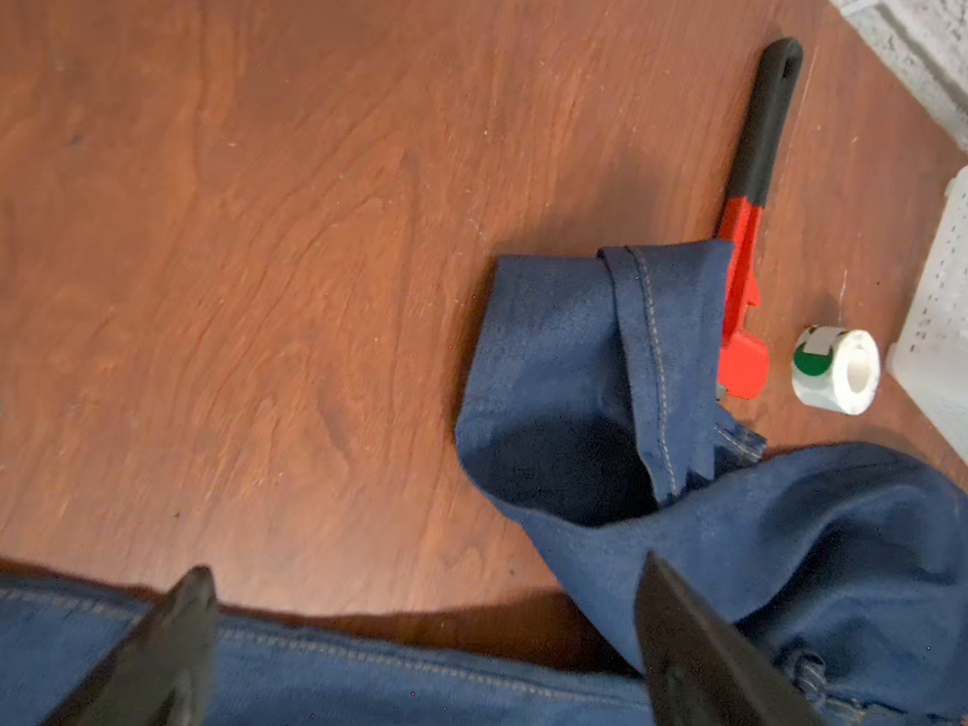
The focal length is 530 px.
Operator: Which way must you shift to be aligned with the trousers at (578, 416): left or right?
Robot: right
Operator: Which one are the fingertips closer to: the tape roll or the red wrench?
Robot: the red wrench
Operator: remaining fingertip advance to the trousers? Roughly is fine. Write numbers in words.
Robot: one hundred sixty-seven millimetres
